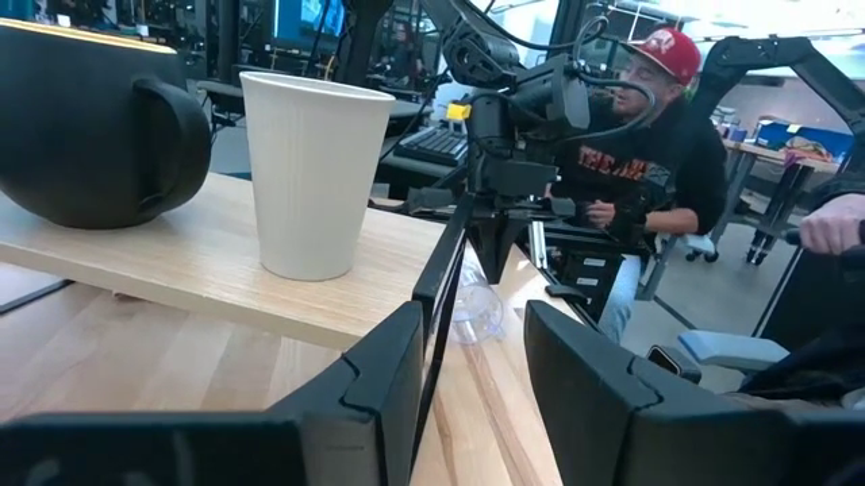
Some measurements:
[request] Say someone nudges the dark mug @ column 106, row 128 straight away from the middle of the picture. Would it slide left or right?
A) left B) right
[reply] A
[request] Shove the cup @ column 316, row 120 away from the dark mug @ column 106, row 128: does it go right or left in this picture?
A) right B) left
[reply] A
